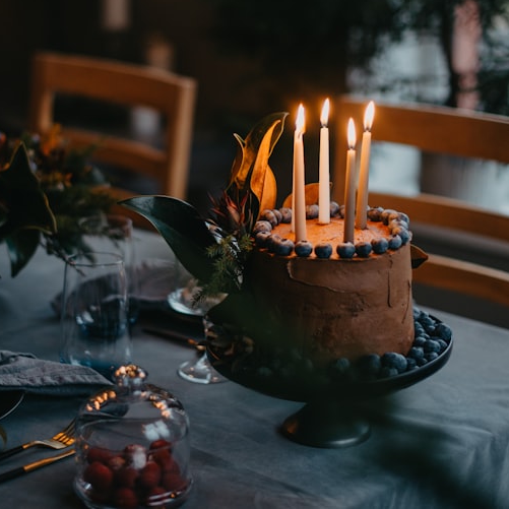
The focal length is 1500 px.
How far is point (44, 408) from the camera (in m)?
1.446
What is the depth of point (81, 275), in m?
1.500
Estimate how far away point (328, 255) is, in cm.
132.8
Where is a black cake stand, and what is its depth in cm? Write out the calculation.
Pixel: (323, 398)
Endpoints: (213, 366), (445, 364)
Apparent size = √((445 − 213)² + (366 − 364)²) = 232 px
Real size ≈ 20.4 cm
Distance from the camera = focal length × real size / apparent size = 1500 × 20.4 / 232 = 131.9 cm
